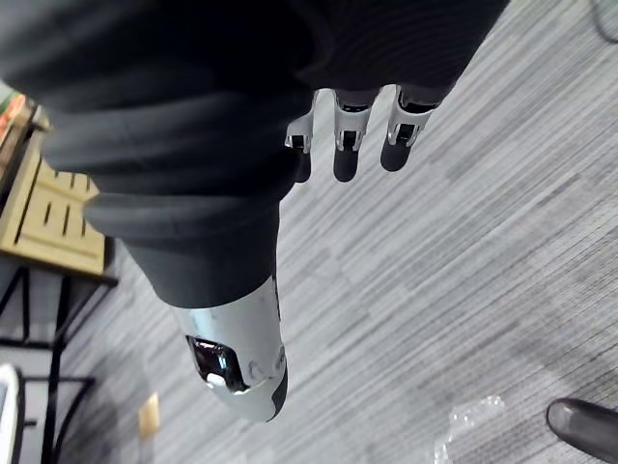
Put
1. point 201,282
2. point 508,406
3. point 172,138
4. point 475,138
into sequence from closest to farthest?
point 172,138, point 201,282, point 508,406, point 475,138

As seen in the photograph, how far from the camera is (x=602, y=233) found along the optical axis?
51.6 centimetres

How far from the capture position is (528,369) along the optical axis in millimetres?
510

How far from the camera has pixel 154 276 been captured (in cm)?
7.6

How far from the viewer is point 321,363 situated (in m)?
0.753

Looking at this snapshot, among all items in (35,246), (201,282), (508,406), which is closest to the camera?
(201,282)

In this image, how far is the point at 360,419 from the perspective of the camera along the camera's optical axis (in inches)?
25.45

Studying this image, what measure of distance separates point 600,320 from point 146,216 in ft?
2.249

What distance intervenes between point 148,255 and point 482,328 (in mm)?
659

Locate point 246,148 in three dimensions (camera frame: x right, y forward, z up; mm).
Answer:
(-11, 56, 18)

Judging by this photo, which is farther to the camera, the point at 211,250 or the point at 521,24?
the point at 521,24

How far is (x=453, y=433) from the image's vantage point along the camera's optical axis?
53.9cm

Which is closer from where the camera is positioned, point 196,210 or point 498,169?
point 196,210

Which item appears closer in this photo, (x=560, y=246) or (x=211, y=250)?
(x=211, y=250)

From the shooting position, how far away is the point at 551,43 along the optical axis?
695 mm

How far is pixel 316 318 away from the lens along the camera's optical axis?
81.3 centimetres

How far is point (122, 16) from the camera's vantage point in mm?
39

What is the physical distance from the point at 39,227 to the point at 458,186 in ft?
6.580

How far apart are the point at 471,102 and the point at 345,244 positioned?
49.3 cm

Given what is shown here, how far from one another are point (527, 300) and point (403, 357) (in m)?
0.264

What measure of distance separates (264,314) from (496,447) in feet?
2.060

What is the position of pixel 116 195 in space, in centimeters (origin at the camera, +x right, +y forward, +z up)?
(-3.9, 6.1, 0.9)

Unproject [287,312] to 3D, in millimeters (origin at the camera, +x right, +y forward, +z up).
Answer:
(-44, 882, -216)
